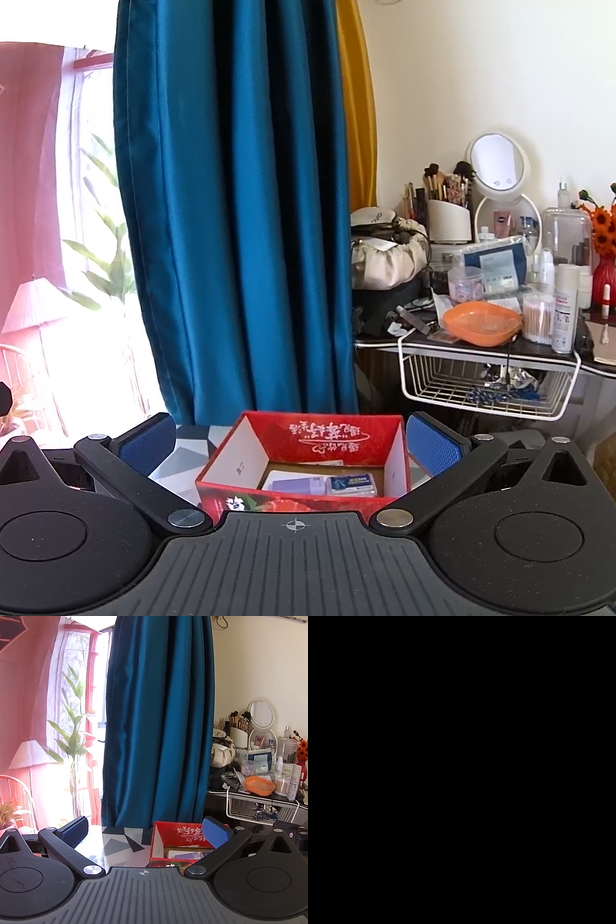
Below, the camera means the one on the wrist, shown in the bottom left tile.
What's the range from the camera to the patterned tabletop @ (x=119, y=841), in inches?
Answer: The depth is 28.4 in.
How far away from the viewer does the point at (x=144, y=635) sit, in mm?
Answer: The point at (x=144, y=635) sits about 453 mm away.
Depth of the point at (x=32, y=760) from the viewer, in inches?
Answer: Depth: 27.0 in.
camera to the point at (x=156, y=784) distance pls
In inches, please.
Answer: 28.3 in.
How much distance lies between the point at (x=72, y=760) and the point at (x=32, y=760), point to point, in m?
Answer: That's roughly 0.264 m.
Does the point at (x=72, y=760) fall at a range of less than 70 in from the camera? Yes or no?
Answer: Yes
